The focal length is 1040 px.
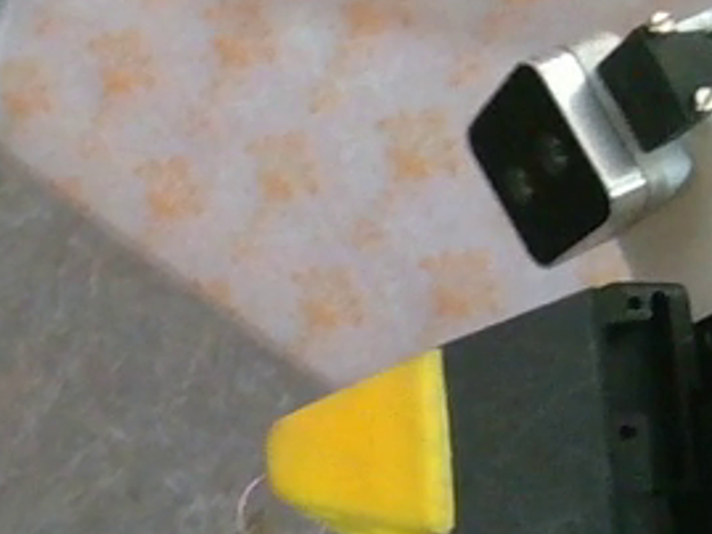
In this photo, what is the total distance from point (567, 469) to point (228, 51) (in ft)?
1.83

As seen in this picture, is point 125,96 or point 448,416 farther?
point 125,96

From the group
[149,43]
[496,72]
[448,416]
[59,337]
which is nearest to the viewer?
[448,416]

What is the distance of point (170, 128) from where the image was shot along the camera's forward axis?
2.429 feet

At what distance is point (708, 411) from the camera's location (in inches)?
8.21

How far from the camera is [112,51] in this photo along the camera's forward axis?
2.433 ft

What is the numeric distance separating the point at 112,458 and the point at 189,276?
25.0cm

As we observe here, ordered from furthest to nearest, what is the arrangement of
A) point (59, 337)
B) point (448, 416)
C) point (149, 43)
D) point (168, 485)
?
point (149, 43) → point (59, 337) → point (168, 485) → point (448, 416)

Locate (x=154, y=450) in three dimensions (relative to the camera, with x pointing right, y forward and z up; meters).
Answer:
(-0.110, 0.558, -0.101)

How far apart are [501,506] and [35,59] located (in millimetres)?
662

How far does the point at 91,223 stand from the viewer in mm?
727

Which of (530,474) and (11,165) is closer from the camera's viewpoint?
(530,474)

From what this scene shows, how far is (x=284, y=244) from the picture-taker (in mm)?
732

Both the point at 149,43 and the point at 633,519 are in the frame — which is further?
the point at 149,43

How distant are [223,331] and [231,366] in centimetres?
3.6

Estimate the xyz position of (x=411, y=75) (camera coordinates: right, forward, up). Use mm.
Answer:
(31, 671, 117)

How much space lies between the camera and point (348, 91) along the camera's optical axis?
688 mm

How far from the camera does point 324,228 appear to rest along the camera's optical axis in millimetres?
718

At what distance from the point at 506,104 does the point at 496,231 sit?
0.42 m

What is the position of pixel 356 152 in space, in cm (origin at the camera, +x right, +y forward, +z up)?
(-0.2, 69.7, 7.4)

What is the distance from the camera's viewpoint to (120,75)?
0.74 metres

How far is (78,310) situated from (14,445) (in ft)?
0.46

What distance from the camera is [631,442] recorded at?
0.680 feet
